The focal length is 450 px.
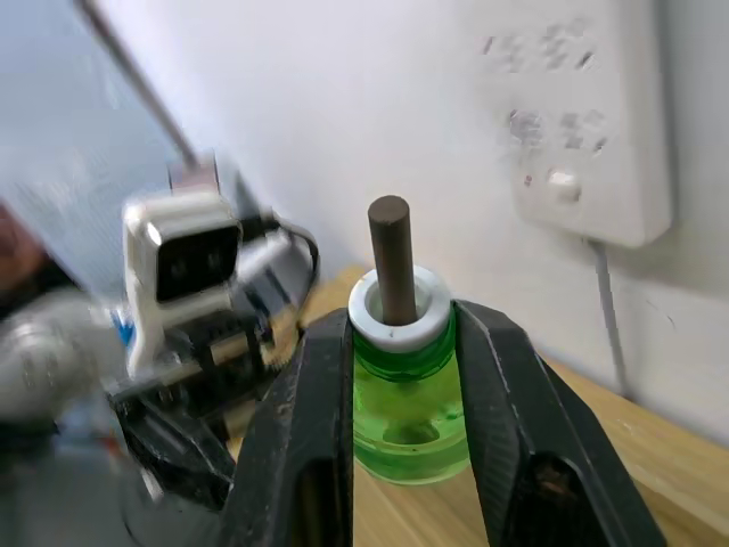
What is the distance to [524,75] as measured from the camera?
0.217 metres

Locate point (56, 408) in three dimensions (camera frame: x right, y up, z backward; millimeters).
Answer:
(-192, -84, -274)

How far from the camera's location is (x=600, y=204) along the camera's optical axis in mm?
233

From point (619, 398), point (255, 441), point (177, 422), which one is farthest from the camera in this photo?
point (619, 398)

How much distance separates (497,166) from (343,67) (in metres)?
0.183

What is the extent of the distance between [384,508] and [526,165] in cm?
29.8

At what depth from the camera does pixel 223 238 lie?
21.0 cm

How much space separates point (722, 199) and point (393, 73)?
0.787 feet

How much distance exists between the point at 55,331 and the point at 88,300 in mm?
25

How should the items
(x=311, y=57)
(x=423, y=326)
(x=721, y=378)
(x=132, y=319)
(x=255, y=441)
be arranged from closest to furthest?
(x=255, y=441) → (x=423, y=326) → (x=132, y=319) → (x=721, y=378) → (x=311, y=57)

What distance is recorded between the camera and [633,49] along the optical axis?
0.570 ft

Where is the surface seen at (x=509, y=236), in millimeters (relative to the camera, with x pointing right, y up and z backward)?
(118, 30, -360)

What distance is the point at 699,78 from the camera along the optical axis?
0.183 metres

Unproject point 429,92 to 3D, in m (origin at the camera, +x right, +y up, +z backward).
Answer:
(0.049, 0.135, -0.329)

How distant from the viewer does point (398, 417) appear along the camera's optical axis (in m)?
0.103

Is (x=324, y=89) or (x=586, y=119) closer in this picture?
(x=586, y=119)

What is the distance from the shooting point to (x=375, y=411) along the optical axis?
103mm

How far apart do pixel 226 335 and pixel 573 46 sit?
7.90 inches

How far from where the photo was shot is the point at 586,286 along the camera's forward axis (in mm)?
321

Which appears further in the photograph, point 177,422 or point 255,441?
point 177,422

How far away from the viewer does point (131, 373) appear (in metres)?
0.220

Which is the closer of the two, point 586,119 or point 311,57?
point 586,119

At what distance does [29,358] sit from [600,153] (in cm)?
33.2
